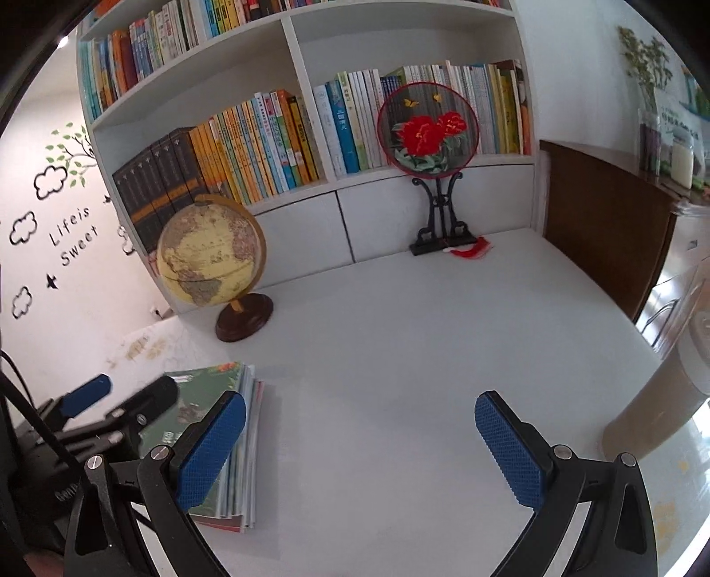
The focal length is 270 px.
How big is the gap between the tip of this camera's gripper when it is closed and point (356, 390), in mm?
239

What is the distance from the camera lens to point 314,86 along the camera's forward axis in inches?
15.47

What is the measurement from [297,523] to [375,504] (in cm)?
9.1

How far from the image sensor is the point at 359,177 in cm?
48.6

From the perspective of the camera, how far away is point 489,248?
53.6 cm

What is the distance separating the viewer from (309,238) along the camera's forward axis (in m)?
0.555

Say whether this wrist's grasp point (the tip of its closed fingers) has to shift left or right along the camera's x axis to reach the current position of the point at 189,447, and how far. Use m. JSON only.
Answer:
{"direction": "left", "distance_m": 0.056}

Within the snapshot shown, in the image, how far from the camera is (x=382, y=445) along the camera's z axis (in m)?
0.293

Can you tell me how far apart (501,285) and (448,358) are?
0.194 meters

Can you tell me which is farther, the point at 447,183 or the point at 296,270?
the point at 296,270

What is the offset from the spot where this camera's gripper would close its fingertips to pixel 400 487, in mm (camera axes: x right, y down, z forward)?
(44, 151, 121)

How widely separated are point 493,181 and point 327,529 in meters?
0.680

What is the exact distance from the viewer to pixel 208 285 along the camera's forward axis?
379 mm

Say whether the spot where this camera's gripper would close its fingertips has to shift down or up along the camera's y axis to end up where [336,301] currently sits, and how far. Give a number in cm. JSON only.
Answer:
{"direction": "up", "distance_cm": 5.9}

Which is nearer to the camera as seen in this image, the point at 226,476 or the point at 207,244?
the point at 226,476

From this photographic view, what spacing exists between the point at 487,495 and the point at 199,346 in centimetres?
55.6

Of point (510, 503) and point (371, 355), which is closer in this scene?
point (510, 503)

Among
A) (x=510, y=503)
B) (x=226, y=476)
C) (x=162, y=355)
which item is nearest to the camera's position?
(x=510, y=503)

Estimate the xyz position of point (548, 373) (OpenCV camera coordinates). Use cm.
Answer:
(25.9, 8.2, 29.9)

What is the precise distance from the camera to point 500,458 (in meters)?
0.079

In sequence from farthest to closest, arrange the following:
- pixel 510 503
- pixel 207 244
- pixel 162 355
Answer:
1. pixel 162 355
2. pixel 207 244
3. pixel 510 503

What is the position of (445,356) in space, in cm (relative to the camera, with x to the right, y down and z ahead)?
(12.2, 6.0, 36.7)

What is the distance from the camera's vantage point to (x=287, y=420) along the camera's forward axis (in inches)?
13.43

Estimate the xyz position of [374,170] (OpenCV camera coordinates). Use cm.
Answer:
(3.4, -28.8, 49.5)

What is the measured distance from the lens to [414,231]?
0.573 meters

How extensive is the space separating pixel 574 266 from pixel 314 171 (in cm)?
58.5

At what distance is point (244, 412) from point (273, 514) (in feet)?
0.785
